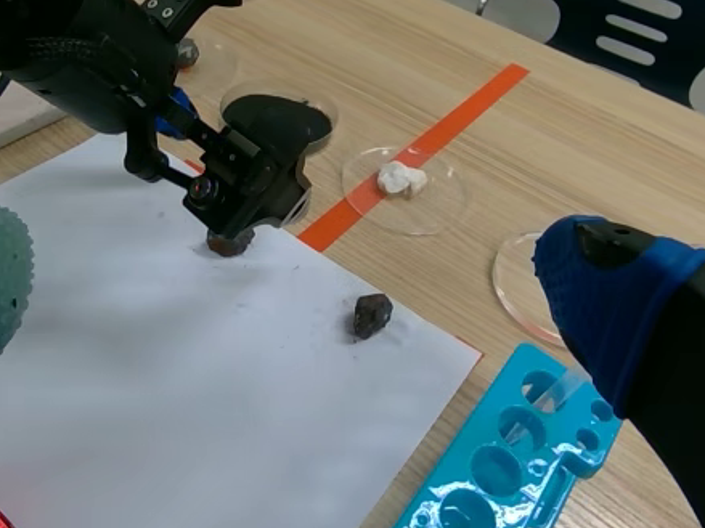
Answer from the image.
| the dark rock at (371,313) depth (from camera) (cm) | 34.5 |
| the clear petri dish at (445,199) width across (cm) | 9.1 |
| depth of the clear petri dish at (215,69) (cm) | 52.7 |
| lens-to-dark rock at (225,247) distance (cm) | 38.1 |
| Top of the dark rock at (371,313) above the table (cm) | 2.0 |
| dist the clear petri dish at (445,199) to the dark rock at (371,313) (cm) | 13.8 |
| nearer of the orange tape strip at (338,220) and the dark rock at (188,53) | orange tape strip |
